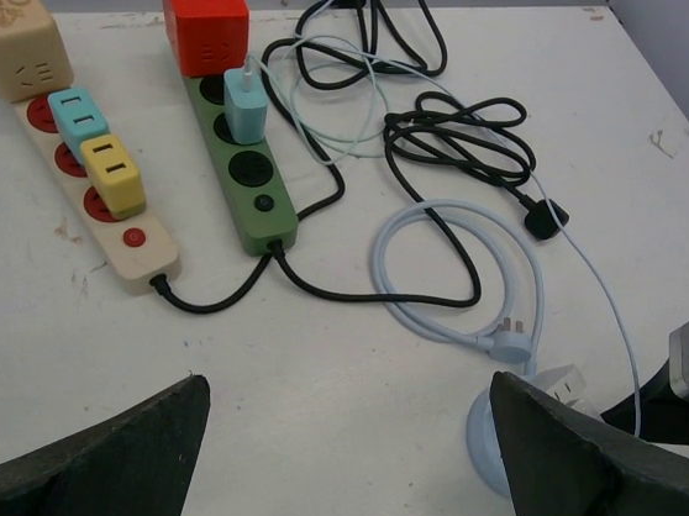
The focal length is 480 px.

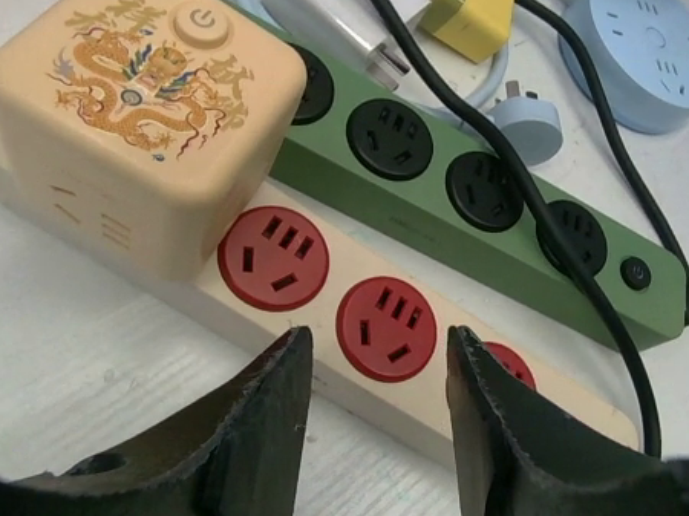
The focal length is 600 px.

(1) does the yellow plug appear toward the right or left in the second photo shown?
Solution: Right.
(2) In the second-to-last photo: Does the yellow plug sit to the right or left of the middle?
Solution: Left.
